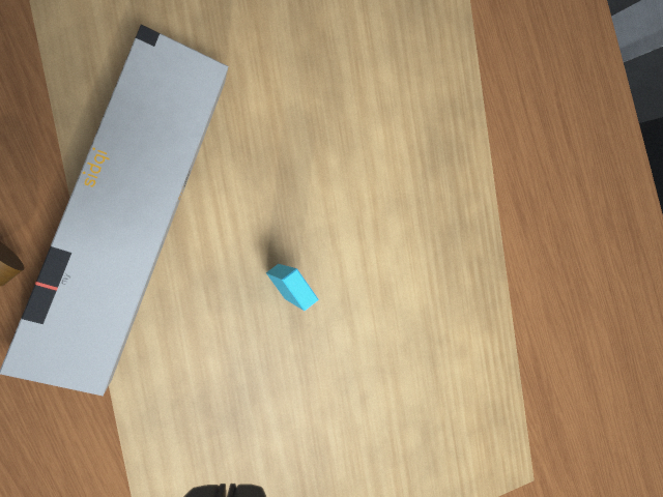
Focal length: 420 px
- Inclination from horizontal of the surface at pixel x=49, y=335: 0 degrees
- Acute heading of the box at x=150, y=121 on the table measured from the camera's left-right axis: 70 degrees
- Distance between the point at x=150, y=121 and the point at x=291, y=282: 5.1 inches
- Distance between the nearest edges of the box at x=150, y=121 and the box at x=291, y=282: 2.9 inches
